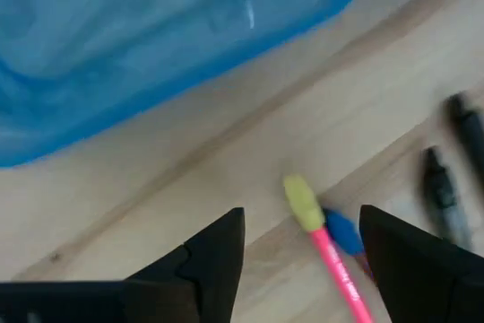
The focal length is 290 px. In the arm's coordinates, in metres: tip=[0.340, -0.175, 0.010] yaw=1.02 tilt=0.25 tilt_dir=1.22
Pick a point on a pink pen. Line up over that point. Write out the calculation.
Pink pen: pixel (323, 251)
Going straight down, the gripper lands at: (296, 210)
Offset right in the image: about 0.011 m
Offset up in the image: about -0.019 m
Image right, in the arm's axes = (cos(yaw), sin(yaw)) = (cos(1.02), sin(1.02)) = (0.523, 0.852)
Image up, in the arm's axes = (-sin(yaw), cos(yaw)) = (-0.852, 0.523)
Move = offset right * image right + offset up * image up = 0.011 * (0.523, 0.852) + (-0.019) * (-0.852, 0.523) = (0.022, -0.001) m
Goal = tip + move = (0.340, -0.175) + (0.022, -0.001) = (0.362, -0.176) m
Distance to move = sqrt(0.022^2 + (-0.001)^2) = 0.022 m
Lined up before moving (within 0.02 m)? 0.022 >= 0.02, so no
